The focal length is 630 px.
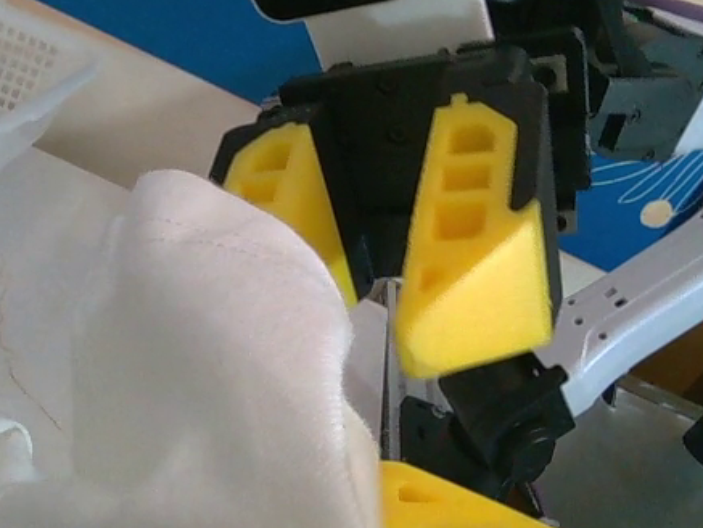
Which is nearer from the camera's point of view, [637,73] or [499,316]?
[499,316]

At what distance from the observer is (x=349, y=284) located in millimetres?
184

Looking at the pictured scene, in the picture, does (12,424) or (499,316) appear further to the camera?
(12,424)

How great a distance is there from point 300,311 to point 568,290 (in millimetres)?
730

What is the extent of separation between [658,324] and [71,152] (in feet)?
2.001

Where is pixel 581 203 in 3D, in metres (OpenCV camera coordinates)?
(0.257, -0.068, 0.703)

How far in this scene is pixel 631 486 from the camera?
0.626 m

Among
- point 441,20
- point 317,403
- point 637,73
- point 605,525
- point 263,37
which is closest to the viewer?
point 317,403

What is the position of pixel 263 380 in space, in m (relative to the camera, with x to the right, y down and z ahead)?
(-0.009, 0.012, 0.068)

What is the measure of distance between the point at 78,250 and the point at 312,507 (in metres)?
0.538

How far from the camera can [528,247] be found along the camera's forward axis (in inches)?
4.73

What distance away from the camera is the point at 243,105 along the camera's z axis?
67.1 cm

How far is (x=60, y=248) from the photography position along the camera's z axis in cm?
53.7

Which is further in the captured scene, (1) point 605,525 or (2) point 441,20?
(1) point 605,525

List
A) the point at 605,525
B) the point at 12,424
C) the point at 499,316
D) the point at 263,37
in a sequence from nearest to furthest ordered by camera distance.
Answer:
the point at 499,316 → the point at 12,424 → the point at 605,525 → the point at 263,37

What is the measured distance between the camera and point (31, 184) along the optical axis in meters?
0.592

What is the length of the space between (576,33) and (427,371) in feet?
0.343

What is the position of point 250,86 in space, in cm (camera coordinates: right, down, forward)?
(-10.6, -18.6, 66.1)

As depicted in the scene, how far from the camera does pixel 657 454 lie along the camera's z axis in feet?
2.301

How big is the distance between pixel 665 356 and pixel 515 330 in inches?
39.85

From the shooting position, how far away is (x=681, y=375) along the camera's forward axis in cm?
102.6

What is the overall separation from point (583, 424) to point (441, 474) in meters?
0.288

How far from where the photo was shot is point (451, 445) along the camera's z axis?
1.545 ft
